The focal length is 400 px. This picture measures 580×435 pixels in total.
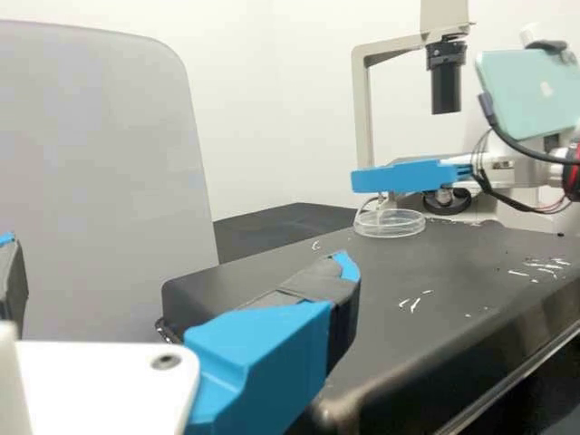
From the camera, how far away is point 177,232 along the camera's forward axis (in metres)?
0.430

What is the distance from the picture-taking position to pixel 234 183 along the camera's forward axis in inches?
54.93

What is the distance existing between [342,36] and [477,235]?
3.368 ft

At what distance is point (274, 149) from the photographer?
4.892 ft

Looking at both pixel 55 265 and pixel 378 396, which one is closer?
pixel 378 396

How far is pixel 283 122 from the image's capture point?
151.0 cm

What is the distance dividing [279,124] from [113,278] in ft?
3.906

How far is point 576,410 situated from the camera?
31.3cm

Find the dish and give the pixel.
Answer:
(391, 223)

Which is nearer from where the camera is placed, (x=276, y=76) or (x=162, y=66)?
(x=162, y=66)

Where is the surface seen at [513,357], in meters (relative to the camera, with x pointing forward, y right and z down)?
(0.260, 0.143, 0.088)

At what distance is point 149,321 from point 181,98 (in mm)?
232

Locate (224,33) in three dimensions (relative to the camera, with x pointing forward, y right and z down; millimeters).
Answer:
(1328, -206, -604)

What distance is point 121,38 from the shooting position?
0.382 m

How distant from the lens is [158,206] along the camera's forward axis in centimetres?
41.3

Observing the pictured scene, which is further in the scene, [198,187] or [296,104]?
[296,104]

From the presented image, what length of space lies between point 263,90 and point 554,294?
1290mm

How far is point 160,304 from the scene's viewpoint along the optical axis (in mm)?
420
